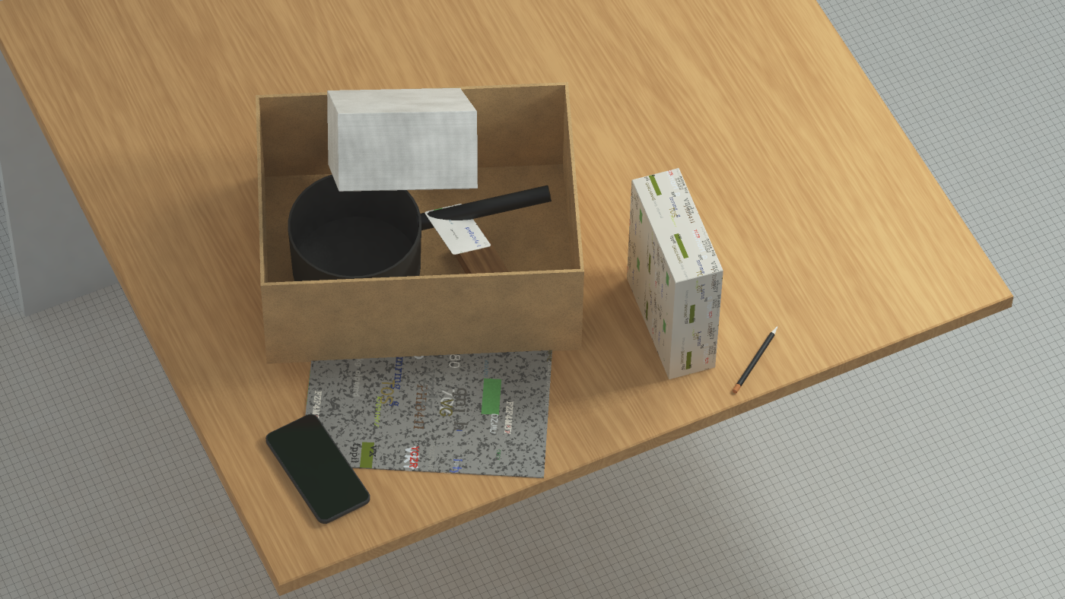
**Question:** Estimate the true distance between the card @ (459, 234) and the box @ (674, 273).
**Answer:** 0.32 meters

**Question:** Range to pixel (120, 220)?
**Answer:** 5.21 meters

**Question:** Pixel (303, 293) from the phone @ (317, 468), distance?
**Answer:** 0.22 meters

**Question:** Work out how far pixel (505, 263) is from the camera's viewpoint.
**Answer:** 5.18 meters

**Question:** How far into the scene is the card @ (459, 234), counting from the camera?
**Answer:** 5.08 meters

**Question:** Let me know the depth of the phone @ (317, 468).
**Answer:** 4.98 meters

